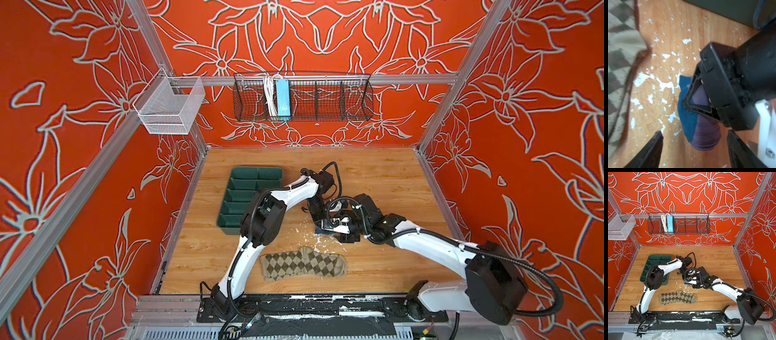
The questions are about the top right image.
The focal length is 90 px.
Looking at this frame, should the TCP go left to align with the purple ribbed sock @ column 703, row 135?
No
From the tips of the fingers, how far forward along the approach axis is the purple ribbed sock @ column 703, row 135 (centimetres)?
2.4 cm
